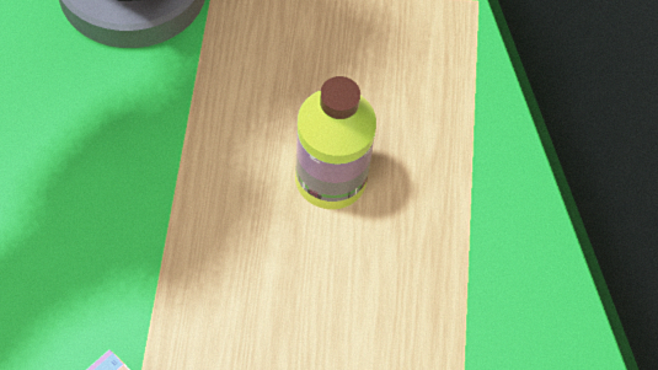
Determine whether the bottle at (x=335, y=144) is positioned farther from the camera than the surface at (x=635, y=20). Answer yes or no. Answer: No
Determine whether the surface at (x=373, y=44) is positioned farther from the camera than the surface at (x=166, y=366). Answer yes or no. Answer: Yes
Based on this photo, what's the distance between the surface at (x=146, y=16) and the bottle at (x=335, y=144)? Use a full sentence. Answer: The straight-line distance between the surface at (x=146, y=16) and the bottle at (x=335, y=144) is 9.3 inches.
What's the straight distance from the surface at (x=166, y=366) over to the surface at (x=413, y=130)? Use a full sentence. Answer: The distance from the surface at (x=166, y=366) to the surface at (x=413, y=130) is 11.5 inches.
